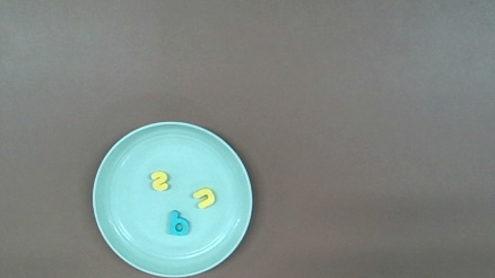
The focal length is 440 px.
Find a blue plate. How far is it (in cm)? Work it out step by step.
Position in the image: (172, 185)
Opposite edges: (116, 143), (229, 256)
Size in the image = sqrt((229 - 116)^2 + (256 - 143)^2) = 160 px
Real size: about 19.9 cm
Distance from the camera = focal length * real size / size in the image = 440 * 19.9 / 160 = 54.7 cm
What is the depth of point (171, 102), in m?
0.55
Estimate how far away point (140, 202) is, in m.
0.56
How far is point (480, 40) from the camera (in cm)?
52.9
